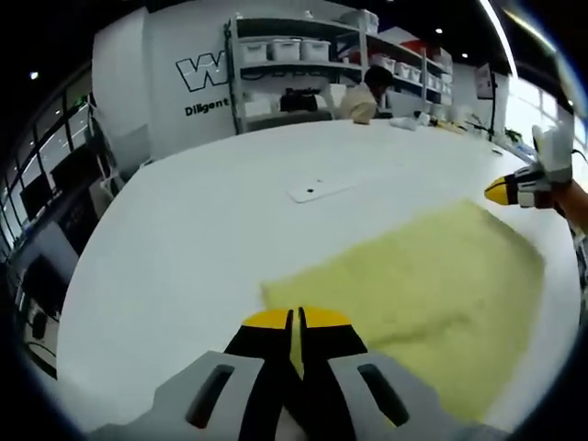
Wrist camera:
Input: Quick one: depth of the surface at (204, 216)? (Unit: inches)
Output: Approx. 11 in
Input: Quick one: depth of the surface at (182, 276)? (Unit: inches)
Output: Approx. 7 in
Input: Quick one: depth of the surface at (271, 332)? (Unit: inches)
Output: Approx. 3 in
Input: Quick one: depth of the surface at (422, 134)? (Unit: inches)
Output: Approx. 27 in
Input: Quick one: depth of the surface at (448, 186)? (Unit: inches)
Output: Approx. 12 in
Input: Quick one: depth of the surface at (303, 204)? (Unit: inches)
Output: Approx. 11 in
